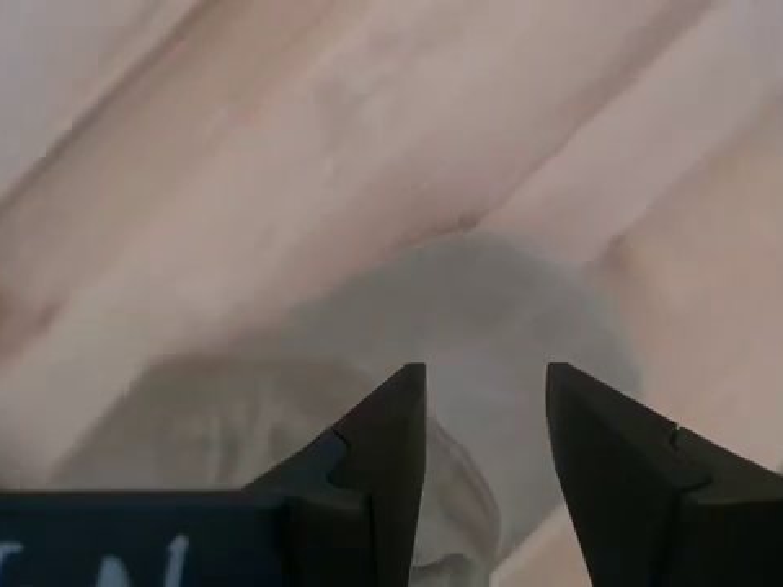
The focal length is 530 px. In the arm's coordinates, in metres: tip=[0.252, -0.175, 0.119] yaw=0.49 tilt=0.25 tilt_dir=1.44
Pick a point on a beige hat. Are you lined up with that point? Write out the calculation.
Beige hat: pixel (470, 310)
Where the gripper would land: (422, 300)
Error right in the image ≈ 0.022 m
Error up in the image ≈ -0.006 m
Image right, in the arm's axes = (cos(yaw), sin(yaw)) = (cos(0.49), sin(0.49)) = (0.882, 0.471)
Image up, in the arm's axes = (-sin(yaw), cos(yaw)) = (-0.471, 0.882)
Move = error right × image right + error up × image up = 0.022 × (0.882, 0.471) + (-0.006) × (-0.471, 0.882) = (0.022, 0.005) m
New position = tip + move = (0.252, -0.175) + (0.022, 0.005) = (0.274, -0.170) m
Distance to move = √(0.022² + 0.005²) = 0.023 m
Lined up (within 0.02 m)? 0.023 ≥ 0.02, so no
